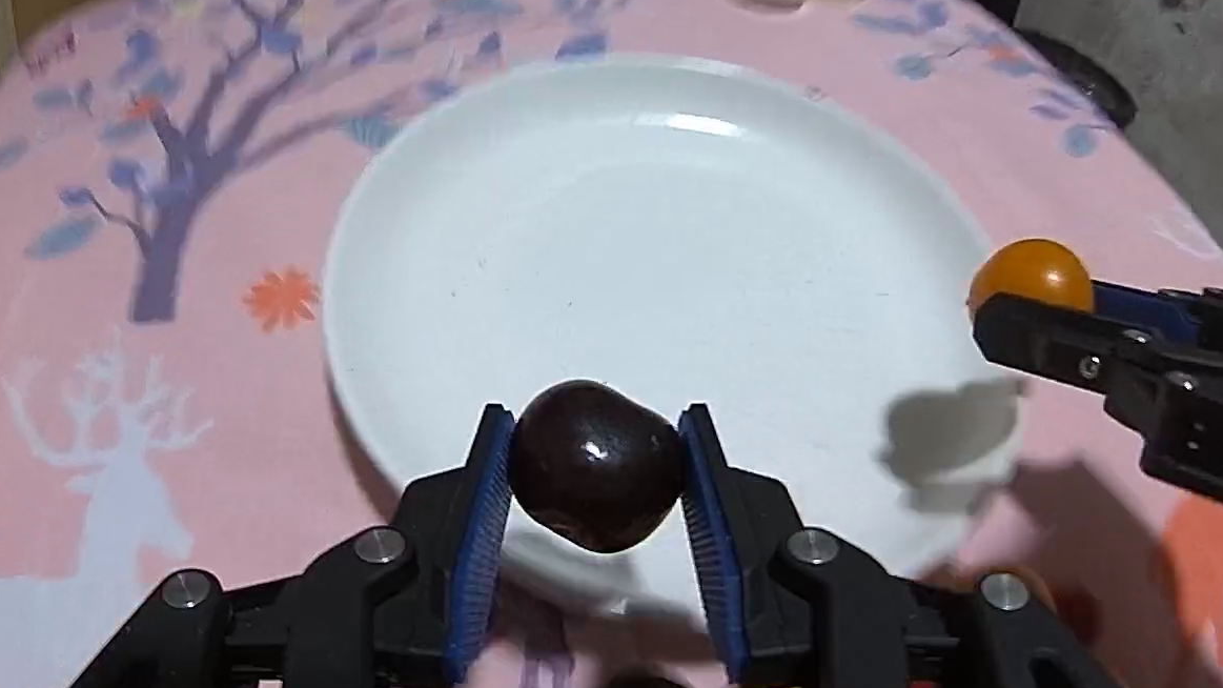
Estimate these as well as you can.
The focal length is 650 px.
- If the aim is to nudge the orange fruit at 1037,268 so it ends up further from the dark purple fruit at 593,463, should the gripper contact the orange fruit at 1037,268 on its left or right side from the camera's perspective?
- left
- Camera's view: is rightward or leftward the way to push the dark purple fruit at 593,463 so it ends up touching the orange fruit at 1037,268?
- rightward
